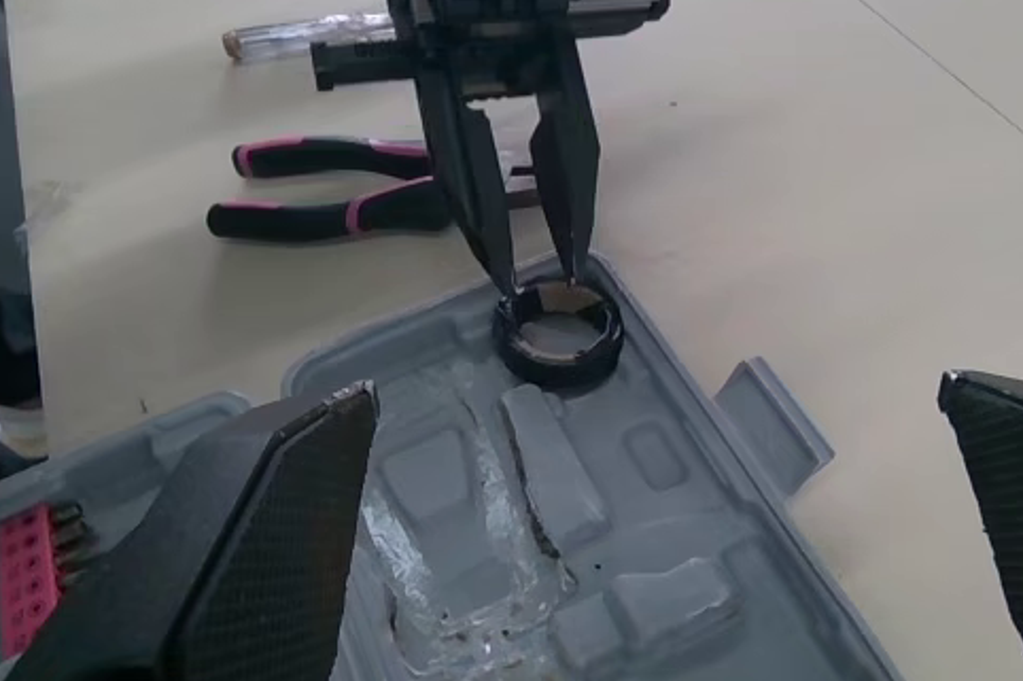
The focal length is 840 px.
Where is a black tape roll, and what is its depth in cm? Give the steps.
Location: (582, 370)
Endpoints: (493, 334), (622, 334)
Apparent size = 622 - 493 = 129 px
Physical size ≈ 4.3 cm
Depth = focal length * physical size / apparent size = 840 * 4.3 / 129 = 28.0 cm
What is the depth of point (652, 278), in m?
0.325
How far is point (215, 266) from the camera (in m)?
0.340
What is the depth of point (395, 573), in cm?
24.8
